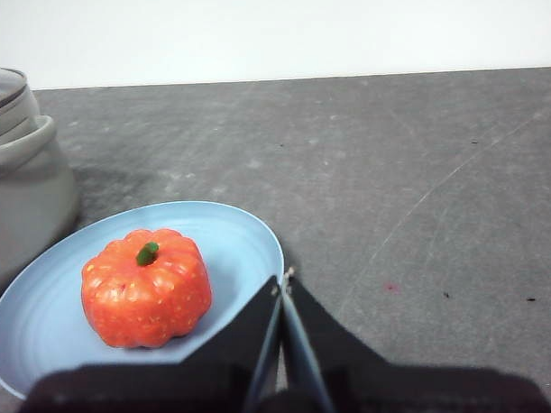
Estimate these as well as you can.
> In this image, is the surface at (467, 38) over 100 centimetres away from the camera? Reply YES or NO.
NO.
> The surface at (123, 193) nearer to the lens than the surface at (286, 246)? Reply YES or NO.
NO.
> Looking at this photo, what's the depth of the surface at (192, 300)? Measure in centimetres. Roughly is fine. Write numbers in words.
Twenty-five centimetres.
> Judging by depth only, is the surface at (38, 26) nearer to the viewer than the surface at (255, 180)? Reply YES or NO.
NO.
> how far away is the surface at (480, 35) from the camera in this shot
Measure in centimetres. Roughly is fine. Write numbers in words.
Sixty-four centimetres.
